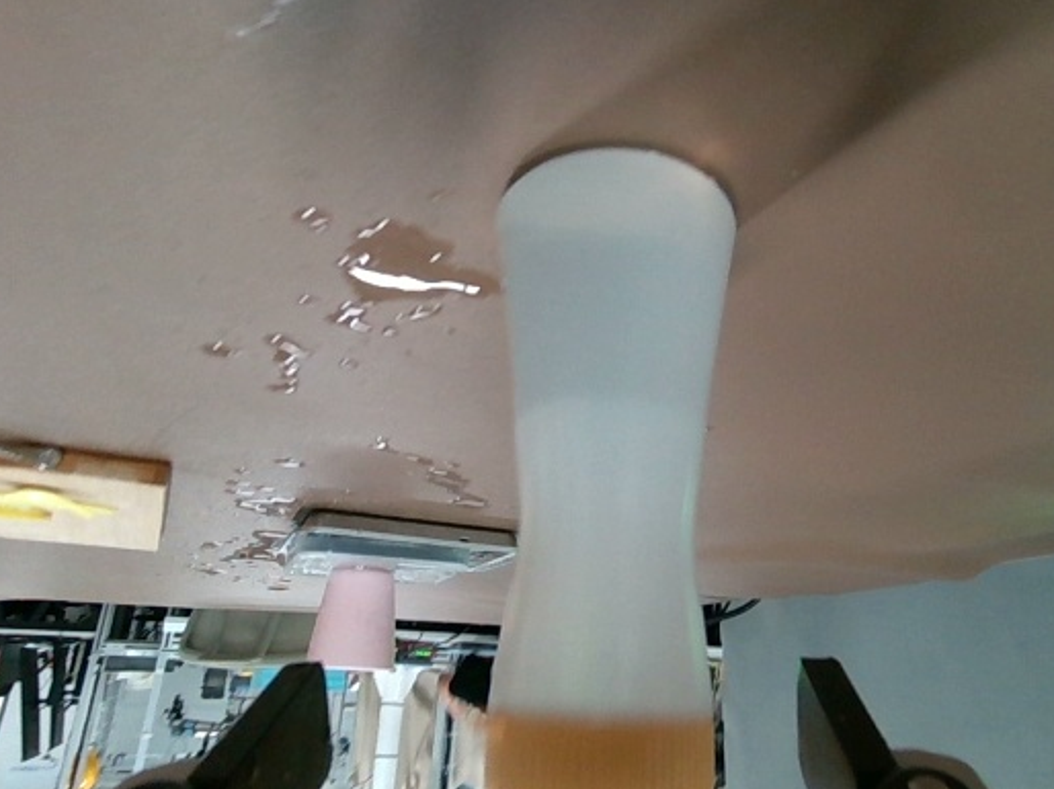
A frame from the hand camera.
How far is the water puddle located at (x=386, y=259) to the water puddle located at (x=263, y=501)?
Approximately 44.7 centimeters

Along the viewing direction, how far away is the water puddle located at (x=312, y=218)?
Approximately 24.4 centimeters

